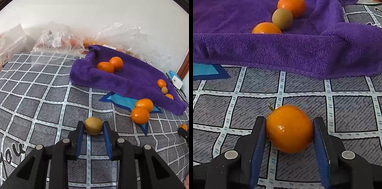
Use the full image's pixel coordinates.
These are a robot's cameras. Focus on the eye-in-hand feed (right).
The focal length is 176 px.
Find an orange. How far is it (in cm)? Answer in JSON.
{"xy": [290, 129], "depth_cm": 9.9}
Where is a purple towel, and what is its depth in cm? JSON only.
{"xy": [241, 17], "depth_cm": 25.1}
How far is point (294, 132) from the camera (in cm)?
9.9
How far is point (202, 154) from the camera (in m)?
0.116
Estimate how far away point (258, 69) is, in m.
0.179
